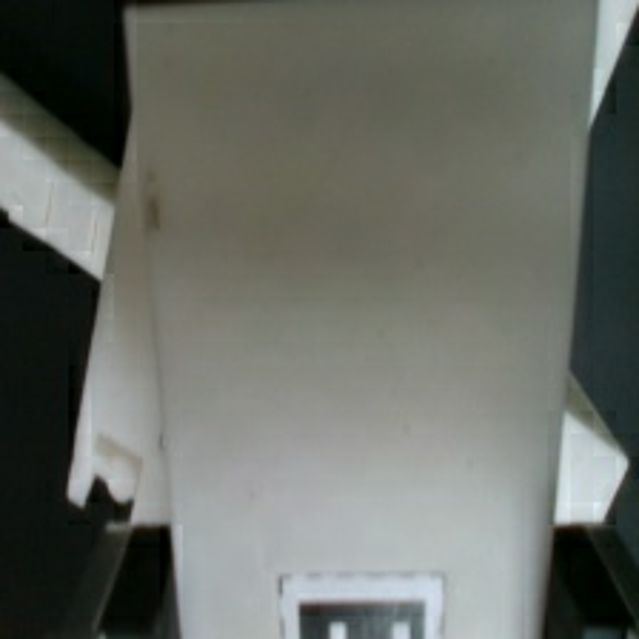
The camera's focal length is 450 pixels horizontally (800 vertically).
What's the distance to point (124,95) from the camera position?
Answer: 21.3 centimeters
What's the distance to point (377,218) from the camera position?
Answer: 6.3 centimeters
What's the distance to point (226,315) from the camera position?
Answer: 6.5 centimeters
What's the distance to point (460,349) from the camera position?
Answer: 6.5 centimeters
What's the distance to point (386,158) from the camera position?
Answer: 6.1 centimeters
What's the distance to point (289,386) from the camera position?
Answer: 6.7 centimeters
